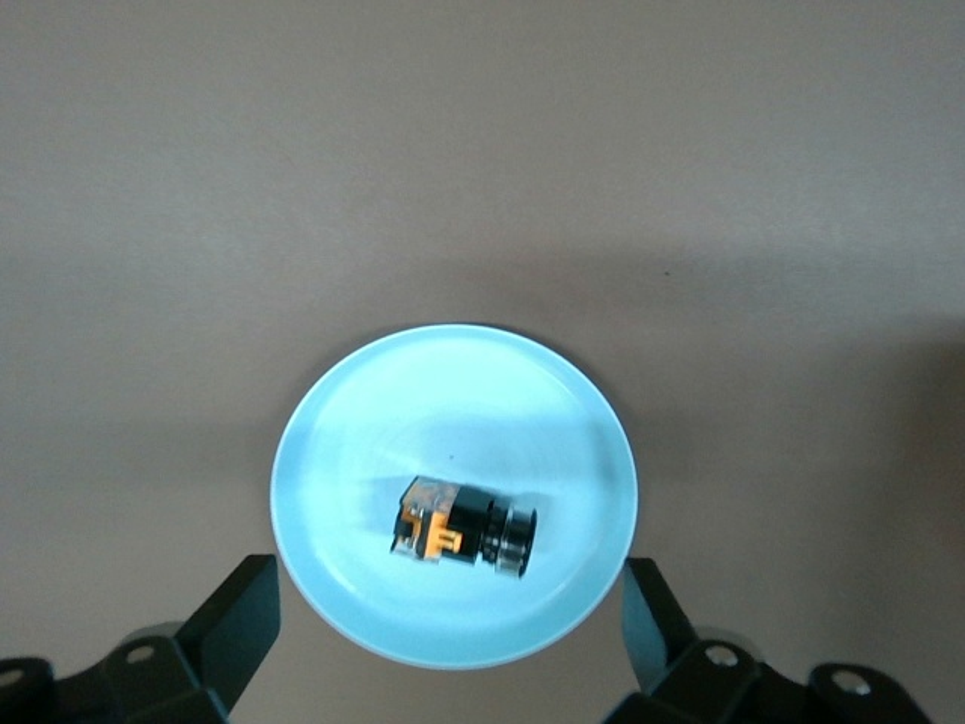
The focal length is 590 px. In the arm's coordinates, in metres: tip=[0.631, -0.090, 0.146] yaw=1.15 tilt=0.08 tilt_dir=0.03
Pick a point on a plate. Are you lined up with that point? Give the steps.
Plate: at (451, 398)
Spot straight below the gripper: (458, 444)
Gap right in the image ≈ -0.003 m
Gap up in the image ≈ 0.024 m
Image right, in the arm's axes = (cos(yaw), sin(yaw)) = (cos(1.15), sin(1.15)) = (0.408, 0.913)
Image up, in the arm's axes = (-sin(yaw), cos(yaw)) = (-0.913, 0.408)
Move = gap right · image right + gap up · image up = -0.003 · (0.408, 0.913) + 0.024 · (-0.913, 0.408) = (-0.023, 0.007) m
Goal = tip + move = (0.631, -0.090) + (-0.023, 0.007) = (0.608, -0.083) m
Length of the move = √((-0.023)² + 0.007²) = 0.024 m
Lined up (within 0.02 m)? 0.024 ≥ 0.02, so no
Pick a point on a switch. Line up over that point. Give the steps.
Switch: at (463, 531)
Spot straight below the gripper: (458, 444)
Gap right in the image ≈ 0.002 m
Gap up in the image ≈ -0.033 m
Image right, in the arm's axes = (cos(yaw), sin(yaw)) = (cos(1.15), sin(1.15)) = (0.408, 0.913)
Image up, in the arm's axes = (-sin(yaw), cos(yaw)) = (-0.913, 0.408)
Move = gap right · image right + gap up · image up = 0.002 · (0.408, 0.913) + (-0.033) · (-0.913, 0.408) = (0.031, -0.012) m
Goal = tip + move = (0.631, -0.090) + (0.031, -0.012) = (0.662, -0.102) m
Length of the move = √(0.031² + (-0.012)²) = 0.033 m
Lined up to begin with (within 0.02 m)? 0.033 ≥ 0.02, so no
